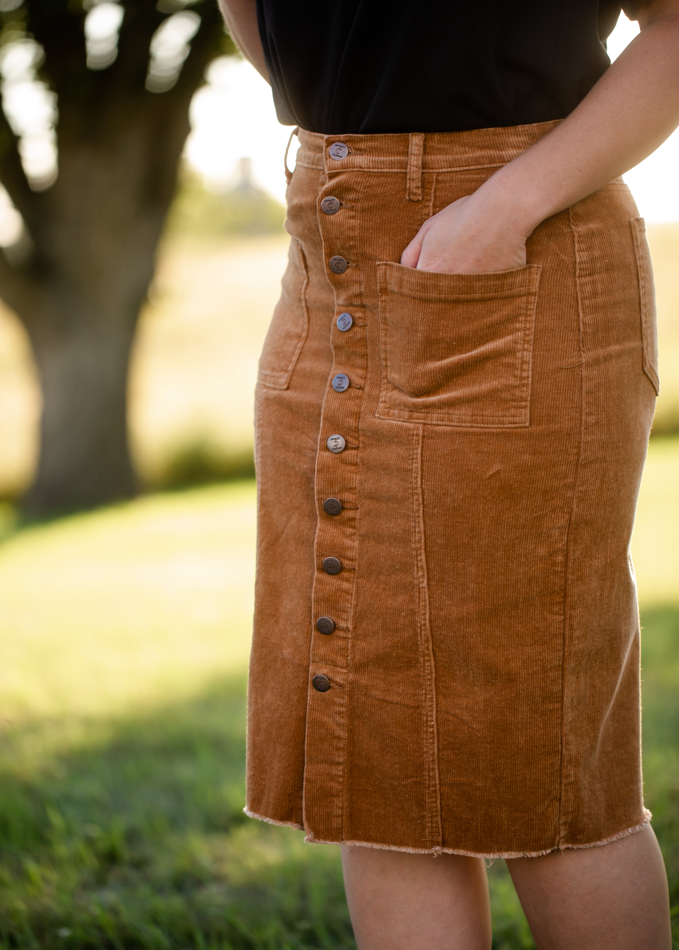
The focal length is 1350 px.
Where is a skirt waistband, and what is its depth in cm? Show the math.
Location: (418, 146)
Edges: (297, 154), (557, 123)
Apparent size = √((557 − 297)² + (154 − 123)²) = 262 px
Real size ≈ 22.5 cm
Depth = focal length × real size ÷ apparent size = 1350 × 22.5 ÷ 262 = 115.9 cm
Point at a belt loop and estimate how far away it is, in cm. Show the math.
Location: (415, 167)
Edges: (413, 200), (417, 132)
Apparent size = √((417 − 413)² + (200 − 132)²) = 68 px
Real size ≈ 5.9 cm
Depth = focal length × real size ÷ apparent size = 1350 × 5.9 ÷ 68 = 117.1 cm
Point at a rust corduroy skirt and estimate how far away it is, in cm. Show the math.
Location: (446, 517)
Edges: (446, 135), (452, 847)
Apparent size = √((452 − 446)² + (847 − 135)²) = 712 px
Real size ≈ 61.6 cm
Depth = focal length × real size ÷ apparent size = 1350 × 61.6 ÷ 712 = 116.8 cm
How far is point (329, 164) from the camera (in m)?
1.184
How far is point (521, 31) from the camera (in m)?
1.138
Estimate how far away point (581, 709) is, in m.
1.167
